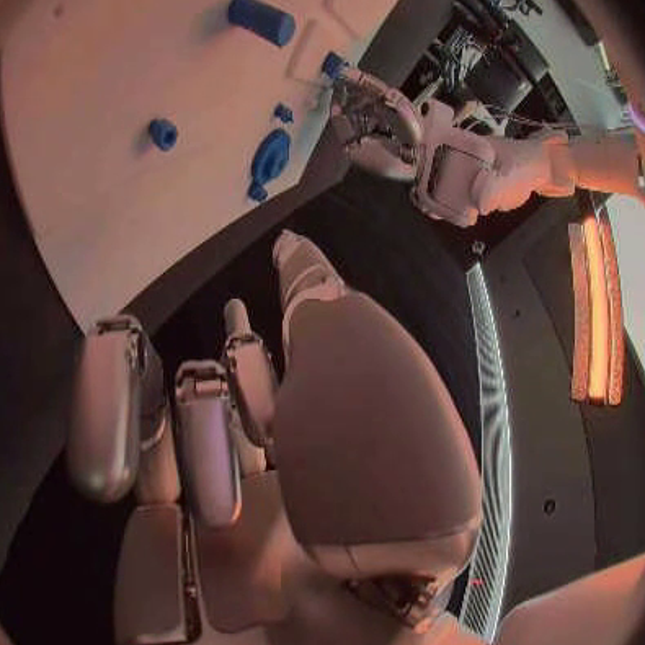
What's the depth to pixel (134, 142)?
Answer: Somewhere near 8.1 centimetres.
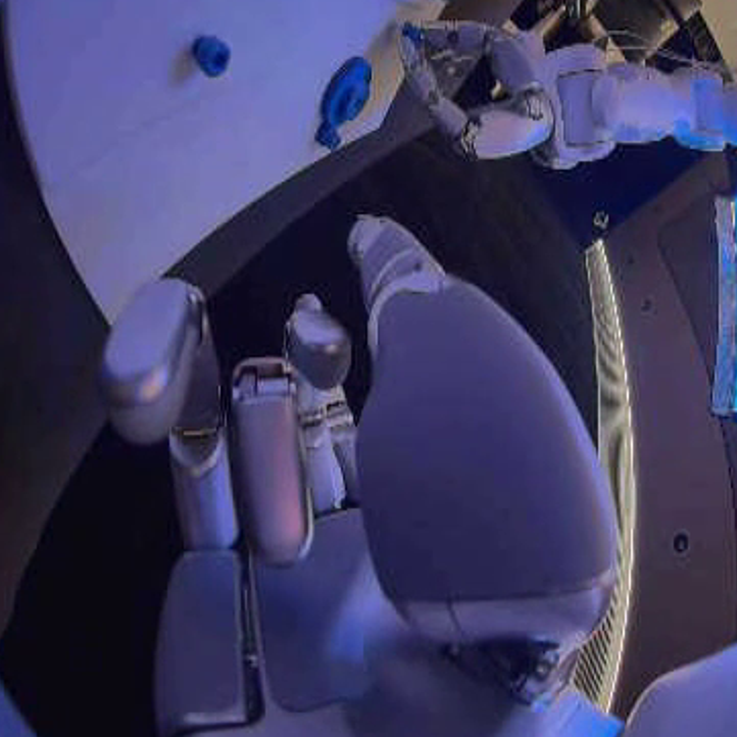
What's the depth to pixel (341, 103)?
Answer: Somewhere near 20.3 centimetres.
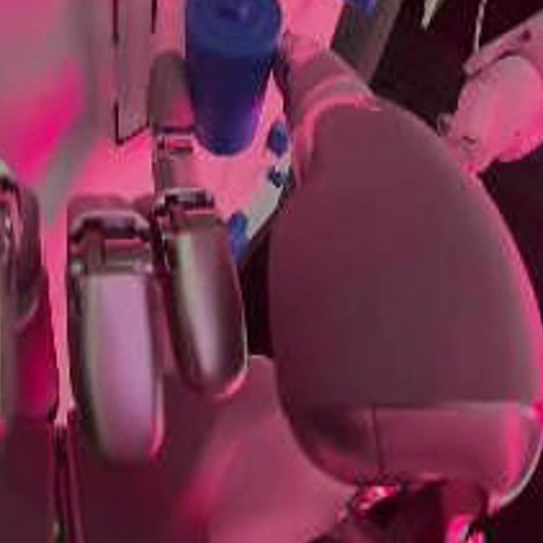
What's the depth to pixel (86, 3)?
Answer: Somewhere near 8.6 centimetres.
